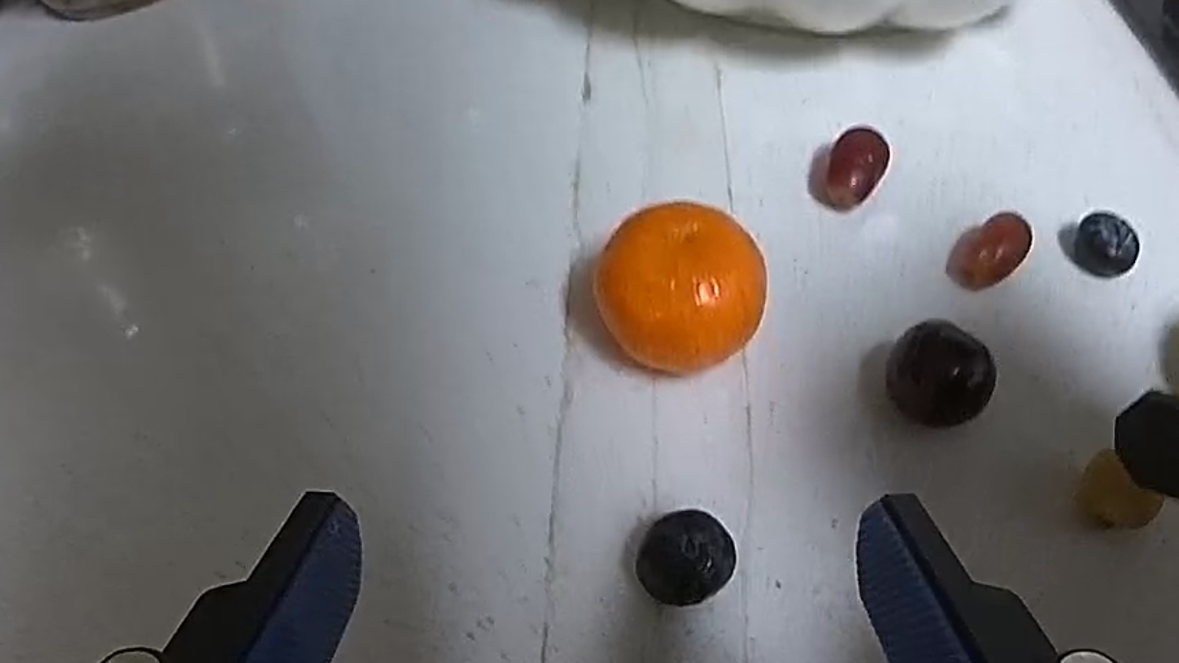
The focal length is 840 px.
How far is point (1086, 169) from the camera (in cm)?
27.3
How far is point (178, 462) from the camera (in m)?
0.213
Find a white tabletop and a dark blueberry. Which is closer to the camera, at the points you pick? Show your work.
White tabletop: at (139, 314), depth ≈ 24.8 cm
Dark blueberry: at (683, 556), depth ≈ 17.9 cm
Compare the depths: 17.9 < 24.8
Closer to the camera: dark blueberry
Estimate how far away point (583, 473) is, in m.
0.209
